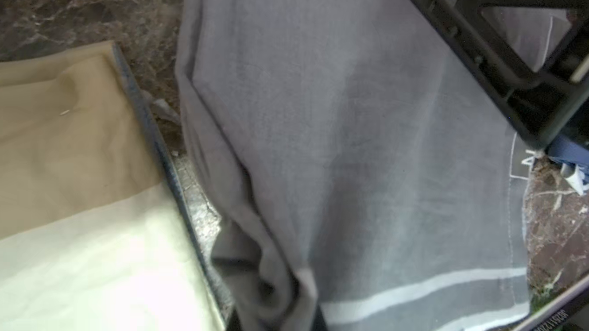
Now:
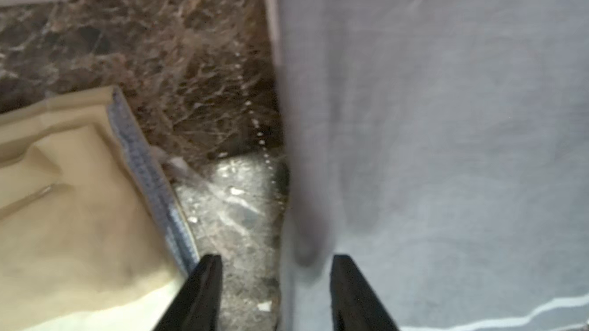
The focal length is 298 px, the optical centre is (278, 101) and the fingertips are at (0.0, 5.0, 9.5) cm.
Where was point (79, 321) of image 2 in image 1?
[90, 217]
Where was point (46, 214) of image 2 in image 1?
[67, 121]
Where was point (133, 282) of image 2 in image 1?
[132, 177]
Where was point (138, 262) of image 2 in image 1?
[136, 159]
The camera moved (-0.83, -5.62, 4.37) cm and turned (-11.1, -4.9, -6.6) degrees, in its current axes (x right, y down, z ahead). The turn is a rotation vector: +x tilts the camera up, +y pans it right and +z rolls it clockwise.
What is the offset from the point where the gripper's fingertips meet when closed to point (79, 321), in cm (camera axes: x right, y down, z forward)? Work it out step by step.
In image 1: (90, 217)
Lens distortion: small
Corrected for the turn = (90, 217) rotated by (11.1, 4.9, 6.6) degrees = (124, 132)
Parallax in y = 132 − 321 = -189 px
Pixels from centre = 132 − 101 = 31 px
Depth = (focal length × move down − pixels from centre × move ahead) ÷ parallax = (298 × (-5.62) − 31 × 4.37) ÷ (-189) = (-1674.76 − 135.47) ÷ (-189) = -1810.23 ÷ (-189) = 9.6 cm
Right of the camera ≈ -6.5 cm
Down from the camera ≈ 6.7 cm
Offset = (right, down, depth) − fingertips = (-6.5, 6.7, 9.6) − (0.0, 5.0, 9.5) = (-6.5, 1.7, 0.1) cm
Would closing now pinch that exact spot? no
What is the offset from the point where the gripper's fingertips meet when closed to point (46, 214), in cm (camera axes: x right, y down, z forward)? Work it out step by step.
In image 1: (67, 121)
Lens distortion: small
Corrected for the turn = (67, 121) rotated by (11.1, 4.9, 6.6) degrees = (103, 42)
Parallax in y = 42 − 214 = -172 px
Pixels from centre = 42 − 101 = -59 px
Depth = (focal length × move down − pixels from centre × move ahead) ÷ parallax = (298 × (-5.62) − (-59) × 4.37) ÷ (-172) = (-1674.76 − (-257.83)) ÷ (-172) = -1416.93 ÷ (-172) = 8.2 cm
Right of the camera ≈ -6.4 cm
Down from the camera ≈ 2.9 cm
Offset = (right, down, depth) − fingertips = (-6.4, 2.9, 8.2) − (0.0, 5.0, 9.5) = (-6.4, -2.1, -1.3) cm
Would closing now pinch that exact spot? no
